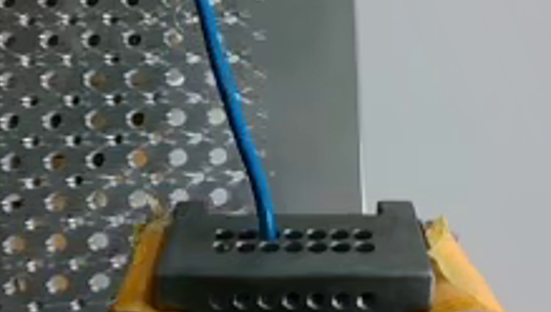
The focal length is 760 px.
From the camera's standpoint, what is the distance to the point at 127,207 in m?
0.374

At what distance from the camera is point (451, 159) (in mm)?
393

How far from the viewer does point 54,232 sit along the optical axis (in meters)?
0.371

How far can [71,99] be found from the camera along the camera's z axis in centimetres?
37.5

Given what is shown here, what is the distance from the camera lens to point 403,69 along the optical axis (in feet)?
1.277

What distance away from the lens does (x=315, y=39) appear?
15.01 inches

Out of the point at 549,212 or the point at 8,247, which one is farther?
the point at 549,212

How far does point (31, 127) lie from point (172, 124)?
0.068 m

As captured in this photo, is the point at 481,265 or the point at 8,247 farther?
the point at 481,265

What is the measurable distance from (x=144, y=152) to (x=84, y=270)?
0.065 meters

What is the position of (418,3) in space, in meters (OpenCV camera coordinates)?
(0.074, -0.079, 0.390)

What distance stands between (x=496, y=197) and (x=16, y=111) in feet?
0.810

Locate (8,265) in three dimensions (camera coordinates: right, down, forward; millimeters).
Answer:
(-129, 53, 370)

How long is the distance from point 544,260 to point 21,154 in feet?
0.892

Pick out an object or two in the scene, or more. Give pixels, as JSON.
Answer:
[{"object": "black connector", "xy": [298, 262]}, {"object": "blue cable", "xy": [215, 59]}]

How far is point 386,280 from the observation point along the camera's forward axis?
0.361 ft

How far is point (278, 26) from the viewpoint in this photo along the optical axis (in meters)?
0.380
